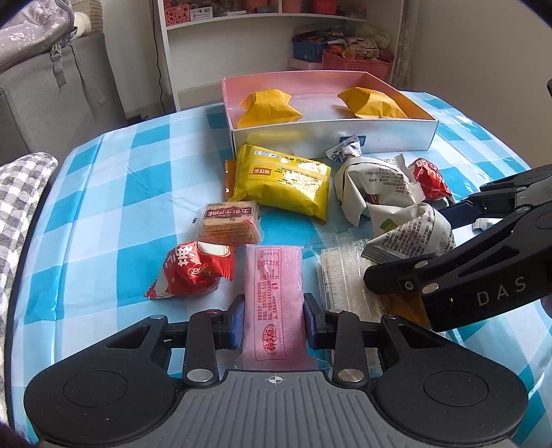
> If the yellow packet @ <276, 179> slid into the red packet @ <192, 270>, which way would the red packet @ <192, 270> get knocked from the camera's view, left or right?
left
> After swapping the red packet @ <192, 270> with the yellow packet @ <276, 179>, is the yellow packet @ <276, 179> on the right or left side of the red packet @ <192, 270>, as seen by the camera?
left
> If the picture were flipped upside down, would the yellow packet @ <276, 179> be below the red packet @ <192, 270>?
yes
